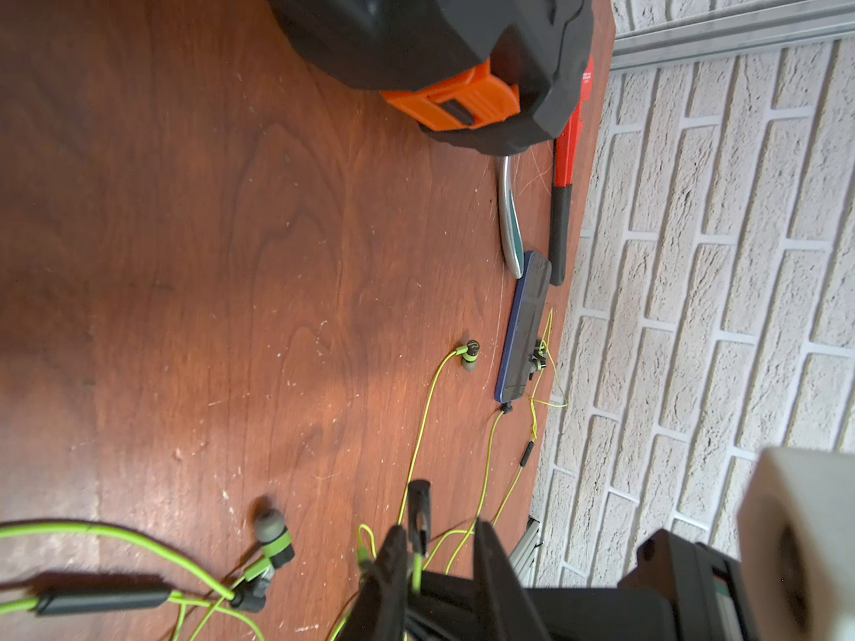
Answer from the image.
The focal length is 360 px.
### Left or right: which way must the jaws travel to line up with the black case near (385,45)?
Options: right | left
left

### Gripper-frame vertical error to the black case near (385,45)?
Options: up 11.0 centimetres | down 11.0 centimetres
up 11.0 centimetres

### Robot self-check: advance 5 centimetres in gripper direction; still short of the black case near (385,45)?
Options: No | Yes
Yes

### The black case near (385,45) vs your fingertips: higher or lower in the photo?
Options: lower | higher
higher

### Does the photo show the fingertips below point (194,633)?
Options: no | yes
no

